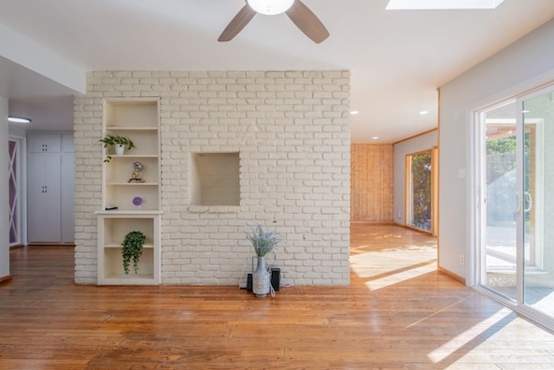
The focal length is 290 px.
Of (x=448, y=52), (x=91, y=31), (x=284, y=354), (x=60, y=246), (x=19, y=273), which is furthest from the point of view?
(x=60, y=246)

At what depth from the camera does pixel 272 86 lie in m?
3.21

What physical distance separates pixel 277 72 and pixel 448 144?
2318 mm

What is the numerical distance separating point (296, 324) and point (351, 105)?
3.47 m

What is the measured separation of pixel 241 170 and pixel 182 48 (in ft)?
4.39

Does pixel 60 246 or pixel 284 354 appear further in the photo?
pixel 60 246

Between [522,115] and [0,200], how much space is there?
5728mm

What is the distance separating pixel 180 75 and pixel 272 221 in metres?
1.96

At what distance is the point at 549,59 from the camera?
2292mm

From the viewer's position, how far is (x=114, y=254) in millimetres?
3406

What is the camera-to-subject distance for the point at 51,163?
214 inches

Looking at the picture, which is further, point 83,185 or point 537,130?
point 83,185

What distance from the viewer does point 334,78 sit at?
3207 millimetres

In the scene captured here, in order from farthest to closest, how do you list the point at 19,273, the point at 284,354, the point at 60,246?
the point at 60,246, the point at 19,273, the point at 284,354

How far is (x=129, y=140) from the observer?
11.0ft

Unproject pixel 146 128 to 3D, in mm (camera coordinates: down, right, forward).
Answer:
(-647, -1502, 3247)

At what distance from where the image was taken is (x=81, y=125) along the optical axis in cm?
324

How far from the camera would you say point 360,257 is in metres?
4.47

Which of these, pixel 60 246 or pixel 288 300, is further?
pixel 60 246

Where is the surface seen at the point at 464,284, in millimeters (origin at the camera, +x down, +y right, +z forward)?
(1128, 2124, 3264)

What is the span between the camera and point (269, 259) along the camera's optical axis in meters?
3.21

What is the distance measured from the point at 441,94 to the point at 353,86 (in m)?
1.17

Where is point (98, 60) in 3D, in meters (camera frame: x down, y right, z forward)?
(-1.29, -1.85, 2.92)
